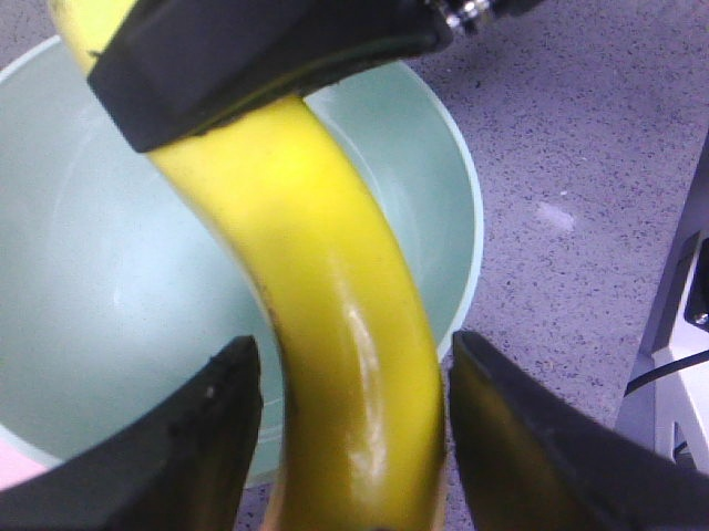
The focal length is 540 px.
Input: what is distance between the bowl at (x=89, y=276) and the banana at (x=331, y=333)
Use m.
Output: 0.181m
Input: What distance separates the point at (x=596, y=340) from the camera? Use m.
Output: 0.294m
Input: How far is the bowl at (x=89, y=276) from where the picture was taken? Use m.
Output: 0.240m
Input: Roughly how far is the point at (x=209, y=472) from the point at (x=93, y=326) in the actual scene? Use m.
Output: 0.174m
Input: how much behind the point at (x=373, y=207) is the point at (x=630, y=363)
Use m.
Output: 0.185m
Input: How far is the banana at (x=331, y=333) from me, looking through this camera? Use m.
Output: 0.098m
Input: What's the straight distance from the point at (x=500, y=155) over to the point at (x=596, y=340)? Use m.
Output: 0.123m
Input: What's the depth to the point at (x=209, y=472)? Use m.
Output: 0.076m
